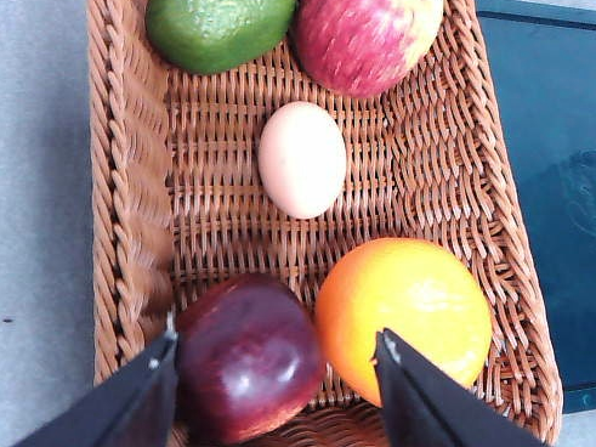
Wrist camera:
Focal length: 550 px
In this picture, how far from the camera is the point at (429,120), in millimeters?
306 mm from the camera.

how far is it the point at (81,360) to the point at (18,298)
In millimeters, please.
My estimate is 40 mm.

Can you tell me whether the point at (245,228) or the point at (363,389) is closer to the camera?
The point at (363,389) is closest.

